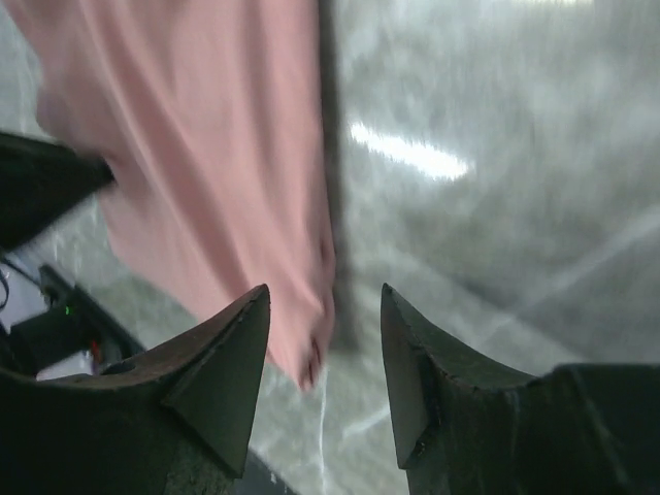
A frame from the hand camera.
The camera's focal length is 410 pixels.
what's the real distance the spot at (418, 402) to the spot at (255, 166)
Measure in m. 0.135 metres.
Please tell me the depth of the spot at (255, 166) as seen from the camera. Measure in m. 0.183 metres.
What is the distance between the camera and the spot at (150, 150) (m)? 0.206 metres.
